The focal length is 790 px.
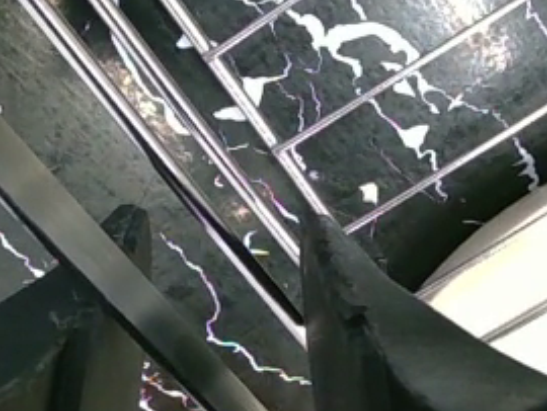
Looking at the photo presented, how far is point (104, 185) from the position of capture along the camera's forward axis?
0.216m

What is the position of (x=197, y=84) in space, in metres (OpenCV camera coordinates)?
(-0.020, -0.032, 0.206)

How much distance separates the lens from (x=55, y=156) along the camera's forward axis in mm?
209

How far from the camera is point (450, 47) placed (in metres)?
0.213

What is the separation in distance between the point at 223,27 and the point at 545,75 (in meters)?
0.093

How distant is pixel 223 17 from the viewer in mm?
198

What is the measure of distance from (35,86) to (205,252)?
0.228 feet

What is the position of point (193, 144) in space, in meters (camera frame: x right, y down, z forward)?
(-0.022, -0.017, 0.215)

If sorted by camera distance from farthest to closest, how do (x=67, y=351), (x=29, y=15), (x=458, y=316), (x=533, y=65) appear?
(x=458, y=316)
(x=533, y=65)
(x=29, y=15)
(x=67, y=351)

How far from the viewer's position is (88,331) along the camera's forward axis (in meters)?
0.090

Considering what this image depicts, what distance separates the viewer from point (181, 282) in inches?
9.33

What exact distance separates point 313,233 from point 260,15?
0.086m

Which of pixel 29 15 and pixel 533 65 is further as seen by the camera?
pixel 533 65

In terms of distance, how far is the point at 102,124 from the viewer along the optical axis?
20.7 centimetres

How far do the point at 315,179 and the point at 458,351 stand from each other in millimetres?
143

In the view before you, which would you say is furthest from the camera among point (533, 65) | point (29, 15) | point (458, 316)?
point (458, 316)

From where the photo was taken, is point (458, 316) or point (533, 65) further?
point (458, 316)

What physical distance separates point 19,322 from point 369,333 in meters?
0.040

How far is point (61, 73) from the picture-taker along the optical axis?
198 millimetres

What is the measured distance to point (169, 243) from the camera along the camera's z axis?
230mm

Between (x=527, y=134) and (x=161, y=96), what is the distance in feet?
0.350

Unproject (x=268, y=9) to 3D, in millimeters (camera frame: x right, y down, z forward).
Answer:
(-1, -50, 199)
